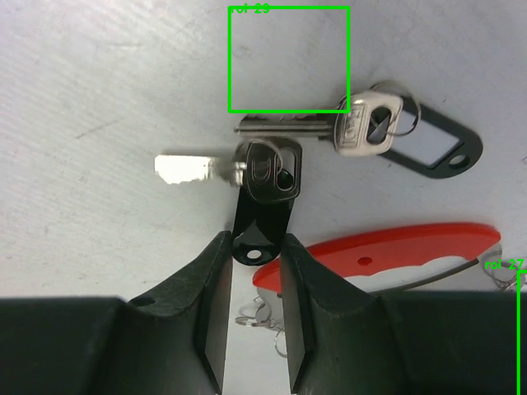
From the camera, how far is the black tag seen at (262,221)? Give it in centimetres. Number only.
13
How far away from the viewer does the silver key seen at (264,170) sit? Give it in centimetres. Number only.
11
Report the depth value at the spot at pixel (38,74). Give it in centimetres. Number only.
10
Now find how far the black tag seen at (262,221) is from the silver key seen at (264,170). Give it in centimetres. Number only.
3
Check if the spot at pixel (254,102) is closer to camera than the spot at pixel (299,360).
No.
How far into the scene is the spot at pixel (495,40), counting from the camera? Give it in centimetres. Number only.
9
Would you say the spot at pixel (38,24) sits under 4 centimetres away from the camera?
No.
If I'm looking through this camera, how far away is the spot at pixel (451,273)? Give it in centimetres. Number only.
17
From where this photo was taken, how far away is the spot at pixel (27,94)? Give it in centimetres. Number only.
10
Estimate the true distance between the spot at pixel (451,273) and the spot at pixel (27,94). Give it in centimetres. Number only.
20
